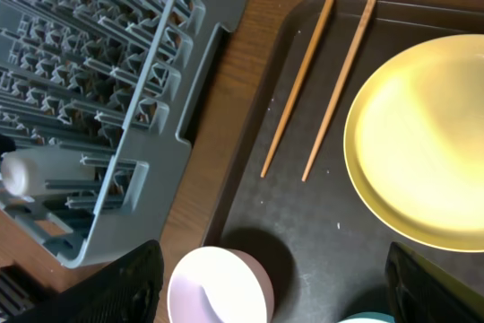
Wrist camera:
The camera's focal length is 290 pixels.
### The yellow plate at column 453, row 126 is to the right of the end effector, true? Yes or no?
Yes.

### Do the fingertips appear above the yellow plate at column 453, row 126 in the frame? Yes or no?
No.

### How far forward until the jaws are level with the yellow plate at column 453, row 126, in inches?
7.1 inches.

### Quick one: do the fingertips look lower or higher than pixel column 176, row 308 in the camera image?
Higher.

